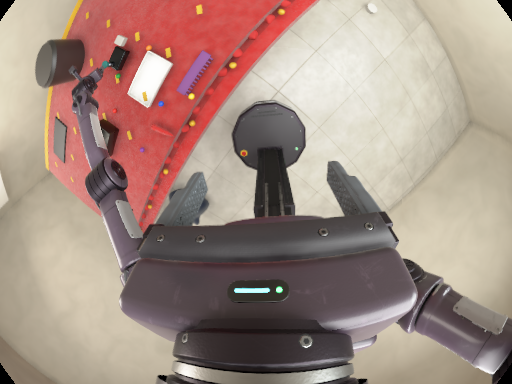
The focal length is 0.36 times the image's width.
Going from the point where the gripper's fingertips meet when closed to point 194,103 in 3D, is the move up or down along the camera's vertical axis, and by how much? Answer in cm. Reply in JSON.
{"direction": "up", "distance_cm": 35.1}

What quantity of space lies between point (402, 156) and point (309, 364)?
2.114m

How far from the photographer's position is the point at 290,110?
1.114 m

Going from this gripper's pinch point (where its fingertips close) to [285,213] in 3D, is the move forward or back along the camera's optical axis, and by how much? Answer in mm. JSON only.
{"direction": "forward", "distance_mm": 515}

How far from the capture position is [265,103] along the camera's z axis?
1.104 meters

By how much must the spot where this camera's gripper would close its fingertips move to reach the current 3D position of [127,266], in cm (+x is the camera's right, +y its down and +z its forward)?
(-24.6, 15.3, 10.4)

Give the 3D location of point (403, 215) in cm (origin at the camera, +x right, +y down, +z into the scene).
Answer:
(167.6, 26.7, 163.3)

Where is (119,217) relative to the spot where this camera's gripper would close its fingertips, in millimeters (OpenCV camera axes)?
(-280, 65, 135)

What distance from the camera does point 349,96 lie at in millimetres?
1235

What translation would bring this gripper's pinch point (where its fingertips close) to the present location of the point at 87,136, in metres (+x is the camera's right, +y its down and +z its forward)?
(-0.435, -0.126, 0.154)

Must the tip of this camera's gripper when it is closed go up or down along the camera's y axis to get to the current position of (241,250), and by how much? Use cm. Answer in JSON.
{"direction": "down", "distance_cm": 3.7}

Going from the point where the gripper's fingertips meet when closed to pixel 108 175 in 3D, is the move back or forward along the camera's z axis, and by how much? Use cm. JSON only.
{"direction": "forward", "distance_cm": 14.6}

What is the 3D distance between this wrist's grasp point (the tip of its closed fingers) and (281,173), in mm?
784

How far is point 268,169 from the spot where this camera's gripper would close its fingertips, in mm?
833

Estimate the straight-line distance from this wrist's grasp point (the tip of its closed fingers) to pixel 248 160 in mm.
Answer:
1179

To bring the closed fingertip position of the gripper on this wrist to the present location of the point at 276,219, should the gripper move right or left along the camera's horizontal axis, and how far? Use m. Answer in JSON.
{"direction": "right", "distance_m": 0.032}

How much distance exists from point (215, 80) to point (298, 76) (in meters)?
0.818

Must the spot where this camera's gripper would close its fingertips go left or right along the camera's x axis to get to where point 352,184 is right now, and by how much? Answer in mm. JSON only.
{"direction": "right", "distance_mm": 58}

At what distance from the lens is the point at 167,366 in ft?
4.407

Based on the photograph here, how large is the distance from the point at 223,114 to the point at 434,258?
7.571ft
